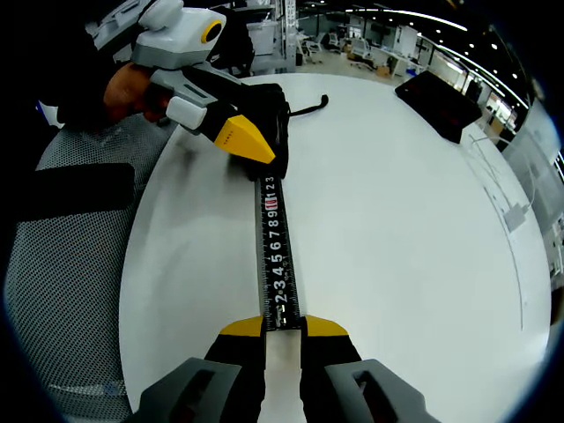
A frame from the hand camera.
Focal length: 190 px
the black blade at (x=275, y=265)-to-case at (x=265, y=123) depth gap (metres): 0.04
the surface at (x=181, y=251) distance from viewpoint (metres): 0.15
depth at the surface at (x=196, y=264) (metres): 0.14
